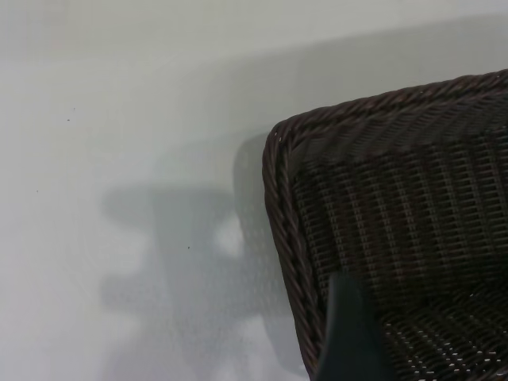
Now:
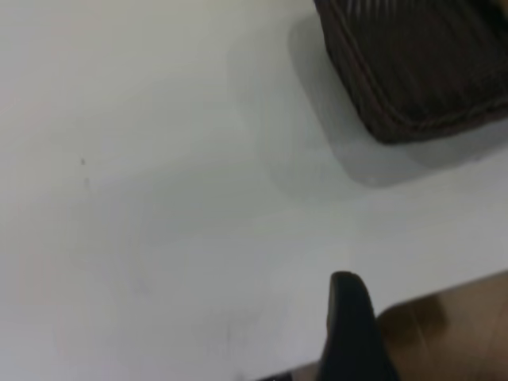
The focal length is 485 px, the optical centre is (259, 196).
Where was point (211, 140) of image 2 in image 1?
[115, 293]
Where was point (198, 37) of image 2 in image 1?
[116, 138]
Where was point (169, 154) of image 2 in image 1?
[57, 307]
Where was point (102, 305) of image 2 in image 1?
out of view
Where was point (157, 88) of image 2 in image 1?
[52, 208]
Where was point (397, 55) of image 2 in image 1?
[360, 213]
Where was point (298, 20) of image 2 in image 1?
[252, 132]
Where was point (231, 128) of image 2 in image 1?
[143, 279]
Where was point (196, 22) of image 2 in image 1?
[117, 114]
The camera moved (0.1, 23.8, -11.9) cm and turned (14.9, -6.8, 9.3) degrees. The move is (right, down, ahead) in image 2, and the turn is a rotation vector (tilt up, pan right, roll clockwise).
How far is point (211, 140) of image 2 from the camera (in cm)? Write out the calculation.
Same point in image 1: (115, 293)
Lens distortion: small
Without the rotation = (115, 293) rotated by (-14.9, 6.8, -9.3) degrees = (194, 449)
Disparity in y = 449 - 140 = 309 px
Pixels from centre = 449 - 196 = 253 px
Depth = (focal length * move down - pixels from centre * move ahead) / disparity = (485 * 23.8 - 253 * (-11.9)) / 309 = (11543 - (-3010.7)) / 309 = 14553.7 / 309 = 47.1 cm
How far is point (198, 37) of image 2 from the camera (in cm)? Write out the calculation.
Same point in image 1: (116, 138)
Lens distortion: small
Without the rotation = (116, 138) rotated by (-14.9, 6.8, -9.3) degrees = (179, 283)
Disparity in y = 283 - 37 = 246 px
Pixels from centre = 283 - 196 = 87 px
Depth = (focal length * move down - pixels from centre * move ahead) / disparity = (485 * 23.8 - 87 * (-11.9)) / 246 = (11543 - (-1035.3)) / 246 = 12578.3 / 246 = 51.1 cm
